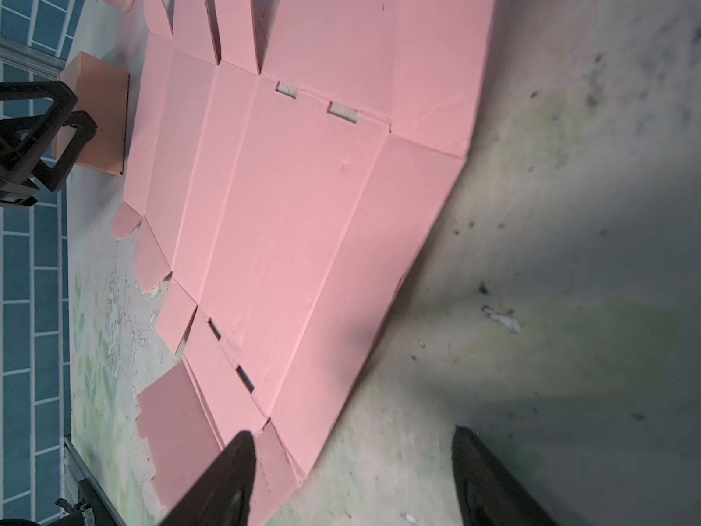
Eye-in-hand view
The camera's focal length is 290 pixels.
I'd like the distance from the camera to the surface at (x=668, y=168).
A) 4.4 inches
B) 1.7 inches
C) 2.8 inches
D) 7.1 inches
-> C
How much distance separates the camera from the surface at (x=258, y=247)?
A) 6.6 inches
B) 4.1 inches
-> A
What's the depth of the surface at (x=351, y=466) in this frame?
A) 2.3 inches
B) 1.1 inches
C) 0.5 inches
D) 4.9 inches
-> D
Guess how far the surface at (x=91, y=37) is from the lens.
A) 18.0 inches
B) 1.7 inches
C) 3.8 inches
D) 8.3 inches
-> A
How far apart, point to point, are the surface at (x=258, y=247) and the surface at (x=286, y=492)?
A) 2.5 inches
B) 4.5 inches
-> B
